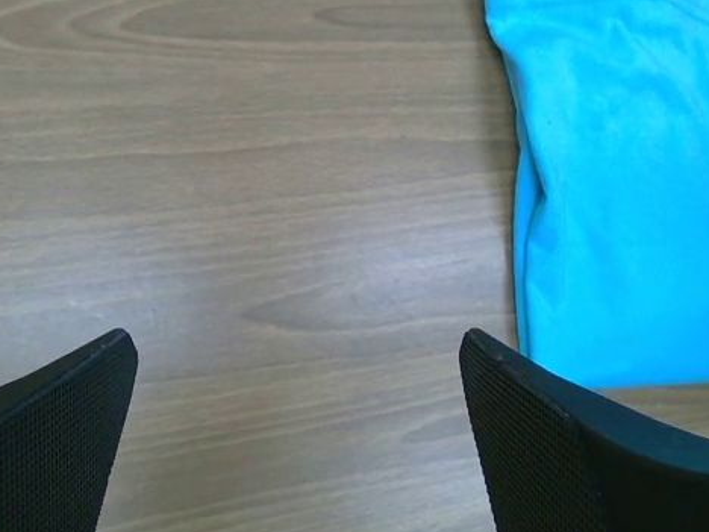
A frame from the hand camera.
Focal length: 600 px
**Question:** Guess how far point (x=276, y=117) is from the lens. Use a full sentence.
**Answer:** Point (x=276, y=117) is at a depth of 28.9 cm.

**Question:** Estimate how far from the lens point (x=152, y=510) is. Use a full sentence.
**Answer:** Seen from the camera, point (x=152, y=510) lies at a depth of 24.8 cm.

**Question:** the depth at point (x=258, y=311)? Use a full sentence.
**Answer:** The distance between the lens and point (x=258, y=311) is 27.3 cm.

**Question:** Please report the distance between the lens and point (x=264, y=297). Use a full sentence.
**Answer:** The distance from the camera to point (x=264, y=297) is 27.4 cm.

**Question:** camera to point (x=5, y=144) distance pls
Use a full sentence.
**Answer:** The image puts point (x=5, y=144) at a depth of 25.4 cm.

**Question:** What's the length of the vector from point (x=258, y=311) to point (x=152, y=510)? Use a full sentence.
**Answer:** From point (x=258, y=311) to point (x=152, y=510) it is 9.7 cm.

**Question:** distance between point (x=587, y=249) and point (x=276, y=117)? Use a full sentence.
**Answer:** Going straight from point (x=587, y=249) to point (x=276, y=117) covers 17.1 cm.

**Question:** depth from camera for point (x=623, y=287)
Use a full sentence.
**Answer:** The z-distance from the camera to point (x=623, y=287) is 31.5 cm.

